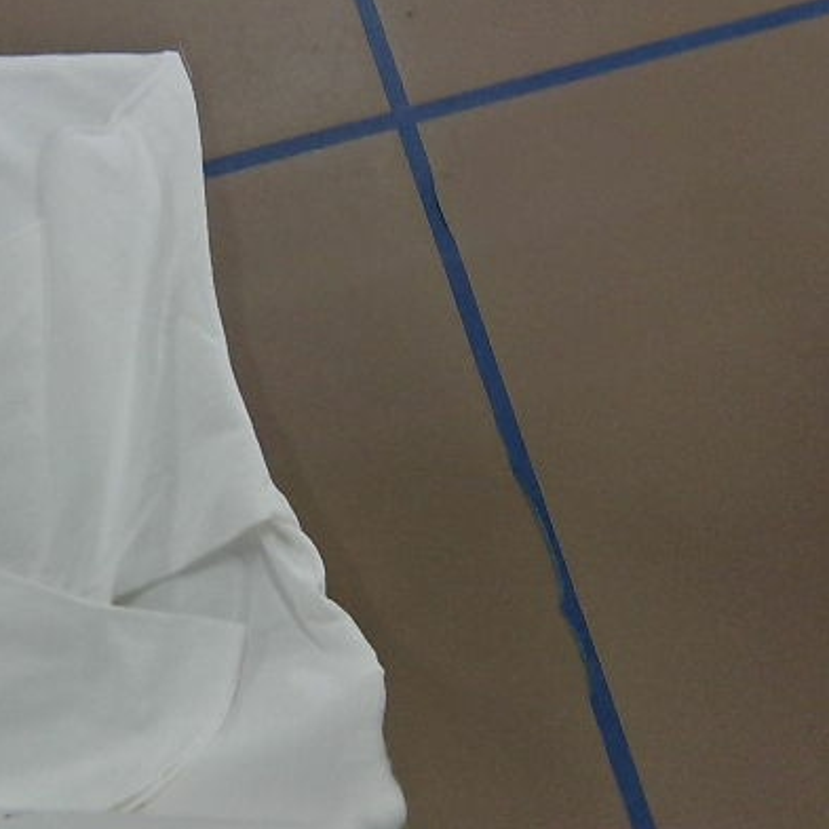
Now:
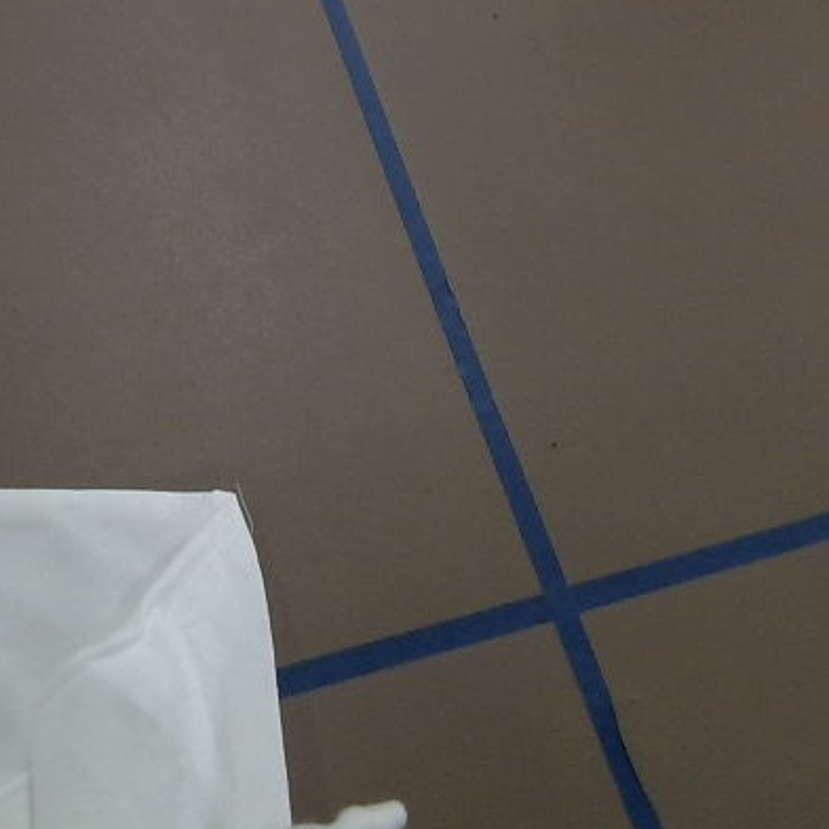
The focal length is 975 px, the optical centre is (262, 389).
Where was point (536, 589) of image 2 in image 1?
[387, 109]
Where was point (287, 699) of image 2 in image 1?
[210, 177]
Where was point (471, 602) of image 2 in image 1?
[339, 116]
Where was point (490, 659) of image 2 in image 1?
[349, 150]
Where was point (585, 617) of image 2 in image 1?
[420, 125]
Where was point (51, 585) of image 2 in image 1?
[60, 112]
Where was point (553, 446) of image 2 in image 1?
[409, 13]
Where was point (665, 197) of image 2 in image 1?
out of view
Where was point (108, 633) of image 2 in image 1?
[96, 140]
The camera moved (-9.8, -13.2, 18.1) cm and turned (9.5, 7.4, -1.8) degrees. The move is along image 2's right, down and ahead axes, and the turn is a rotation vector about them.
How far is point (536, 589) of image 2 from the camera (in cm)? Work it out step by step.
In image 1: (387, 109)
Lens distortion: small
Without the rotation = (387, 109) rotated by (-9.5, -7.4, 1.8) degrees = (264, 281)
Parallax in y = 281 − 589 = -308 px
Pixels from centre = 281 − 389 = -108 px
Depth = (focal length × move down − pixels from centre × move ahead) ÷ parallax = (975 × (-13.2) − (-108) × 18.1) ÷ (-308) = (-12870 − (-1954.8)) ÷ (-308) = -10915.2 ÷ (-308) = 35.4 cm
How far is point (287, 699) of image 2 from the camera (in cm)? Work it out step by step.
In image 1: (210, 177)
Lens distortion: small
Without the rotation = (210, 177) rotated by (-9.5, -7.4, 1.8) degrees = (89, 337)
Parallax in y = 337 − 699 = -362 px
Pixels from centre = 337 − 389 = -52 px
Depth = (focal length × move down − pixels from centre × move ahead) ÷ parallax = (975 × (-13.2) − (-52) × 18.1) ÷ (-362) = (-12870 − (-941.2)) ÷ (-362) = -11928.8 ÷ (-362) = 33.0 cm
